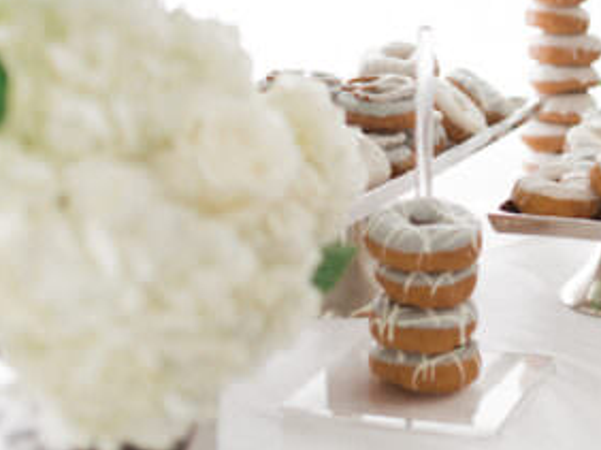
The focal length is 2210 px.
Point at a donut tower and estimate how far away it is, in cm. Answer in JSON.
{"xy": [425, 295], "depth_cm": 176.9}
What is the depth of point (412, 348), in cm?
178.4
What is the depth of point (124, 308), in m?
1.300
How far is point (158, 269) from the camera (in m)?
1.316
